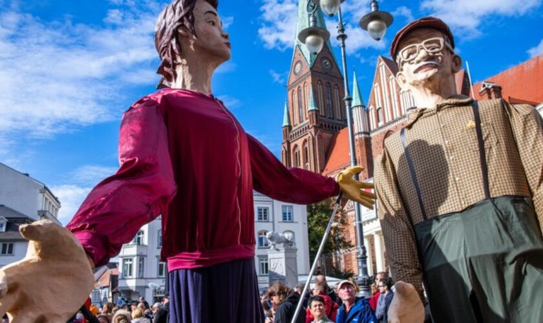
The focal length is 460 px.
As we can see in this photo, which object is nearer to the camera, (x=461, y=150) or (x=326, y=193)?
(x=461, y=150)

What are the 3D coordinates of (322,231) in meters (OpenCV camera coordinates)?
(4.36, 5.95, 39.41)

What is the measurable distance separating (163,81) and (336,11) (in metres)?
7.94

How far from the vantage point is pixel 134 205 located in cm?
147

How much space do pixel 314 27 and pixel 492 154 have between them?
8228 mm

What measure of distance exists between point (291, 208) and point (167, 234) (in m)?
36.0

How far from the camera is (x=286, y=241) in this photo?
1684 centimetres

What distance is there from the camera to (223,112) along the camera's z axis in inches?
90.5

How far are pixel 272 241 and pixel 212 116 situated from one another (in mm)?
14798

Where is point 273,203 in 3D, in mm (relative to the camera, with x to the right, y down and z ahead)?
(131, 3432, 37625)

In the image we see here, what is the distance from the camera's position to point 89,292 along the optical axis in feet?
4.15

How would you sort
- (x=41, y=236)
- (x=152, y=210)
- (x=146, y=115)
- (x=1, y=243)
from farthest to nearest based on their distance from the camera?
1. (x=1, y=243)
2. (x=146, y=115)
3. (x=152, y=210)
4. (x=41, y=236)

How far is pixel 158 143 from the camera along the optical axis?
1.77 metres

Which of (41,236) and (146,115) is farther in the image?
(146,115)

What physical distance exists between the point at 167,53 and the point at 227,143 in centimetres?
66

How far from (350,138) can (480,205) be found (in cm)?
754

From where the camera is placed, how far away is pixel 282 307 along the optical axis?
5.52 metres

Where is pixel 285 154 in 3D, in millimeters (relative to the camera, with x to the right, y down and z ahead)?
(1827, -892, 61031)

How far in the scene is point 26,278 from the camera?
1121 mm

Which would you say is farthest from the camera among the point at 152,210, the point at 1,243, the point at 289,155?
the point at 289,155

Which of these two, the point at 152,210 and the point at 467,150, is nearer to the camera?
the point at 152,210

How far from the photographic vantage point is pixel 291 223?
37844 millimetres

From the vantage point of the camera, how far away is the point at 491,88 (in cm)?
3050
